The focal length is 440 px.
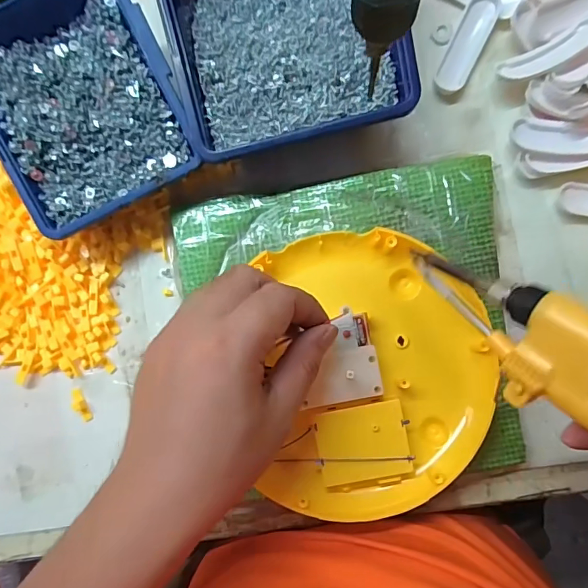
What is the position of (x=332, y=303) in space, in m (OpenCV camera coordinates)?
(0.027, 0.008, 0.300)

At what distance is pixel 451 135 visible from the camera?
338mm

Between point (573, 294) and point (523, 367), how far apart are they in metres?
0.158

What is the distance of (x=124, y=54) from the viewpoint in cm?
31.7

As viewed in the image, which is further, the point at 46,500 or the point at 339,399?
the point at 46,500

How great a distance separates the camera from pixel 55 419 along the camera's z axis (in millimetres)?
326

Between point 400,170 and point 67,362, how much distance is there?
278mm

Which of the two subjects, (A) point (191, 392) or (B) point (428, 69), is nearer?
(A) point (191, 392)

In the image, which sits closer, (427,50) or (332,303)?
(332,303)

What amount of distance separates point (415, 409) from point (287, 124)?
202 mm

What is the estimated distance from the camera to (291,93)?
0.299 meters

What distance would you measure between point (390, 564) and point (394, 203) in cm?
24.2

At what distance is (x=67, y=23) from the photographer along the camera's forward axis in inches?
12.62

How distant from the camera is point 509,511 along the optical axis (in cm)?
36.4

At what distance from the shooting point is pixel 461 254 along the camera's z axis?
12.13 inches

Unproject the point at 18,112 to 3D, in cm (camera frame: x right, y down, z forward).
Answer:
(-18.1, -11.6, 31.1)

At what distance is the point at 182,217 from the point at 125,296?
75 millimetres

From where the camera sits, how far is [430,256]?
23.8 centimetres

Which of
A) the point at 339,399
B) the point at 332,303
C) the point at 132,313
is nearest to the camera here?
the point at 339,399

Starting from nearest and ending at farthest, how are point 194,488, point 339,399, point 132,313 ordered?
point 194,488 → point 339,399 → point 132,313

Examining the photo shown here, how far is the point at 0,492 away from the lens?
0.315m

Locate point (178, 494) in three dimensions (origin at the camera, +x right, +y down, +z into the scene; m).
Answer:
(-0.051, 0.090, 0.183)

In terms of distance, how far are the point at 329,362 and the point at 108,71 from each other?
240 mm
